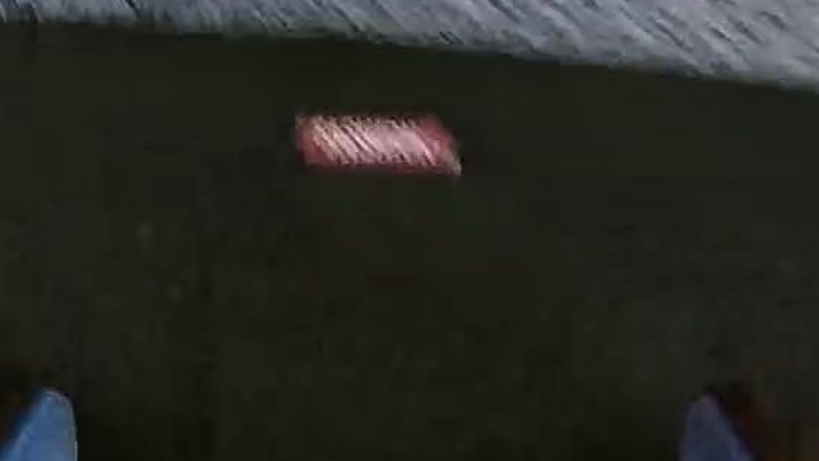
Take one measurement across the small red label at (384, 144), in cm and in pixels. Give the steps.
Actual size ≈ 2.4 cm
Endpoints: (296, 142), (456, 147)
Size in pixels = √((456 - 296)² + (147 - 142)²) = 160 px
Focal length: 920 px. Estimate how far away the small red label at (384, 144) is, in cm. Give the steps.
Distance from the camera = focal length × actual size / size in pixels = 920 × 2.4 / 160 = 13.8 cm
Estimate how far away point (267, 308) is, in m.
0.132
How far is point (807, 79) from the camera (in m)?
0.152
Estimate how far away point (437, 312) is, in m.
0.135
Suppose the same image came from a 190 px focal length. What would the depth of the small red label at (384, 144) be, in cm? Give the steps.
Distance from the camera = focal length × actual size / size in pixels = 190 × 2.4 / 160 = 2.9 cm
